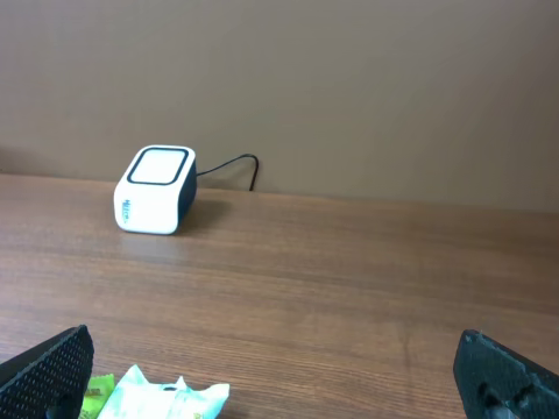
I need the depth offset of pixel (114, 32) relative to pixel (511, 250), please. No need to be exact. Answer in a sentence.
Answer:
The offset in depth of pixel (114, 32) relative to pixel (511, 250) is 0.08 meters.
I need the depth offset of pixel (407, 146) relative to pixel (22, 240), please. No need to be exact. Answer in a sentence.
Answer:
The offset in depth of pixel (407, 146) relative to pixel (22, 240) is 0.09 meters.
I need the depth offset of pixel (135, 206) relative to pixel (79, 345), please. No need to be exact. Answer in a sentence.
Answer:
The offset in depth of pixel (135, 206) relative to pixel (79, 345) is 0.40 meters.
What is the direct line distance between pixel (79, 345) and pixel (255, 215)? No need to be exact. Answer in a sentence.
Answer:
Measured point to point, pixel (79, 345) and pixel (255, 215) are 0.46 meters apart.
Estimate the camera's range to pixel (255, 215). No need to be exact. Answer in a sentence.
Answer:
The camera depth at pixel (255, 215) is 0.55 meters.
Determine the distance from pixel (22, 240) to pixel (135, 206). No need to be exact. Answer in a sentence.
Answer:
The 3D distance between pixel (22, 240) and pixel (135, 206) comes to 0.16 meters.
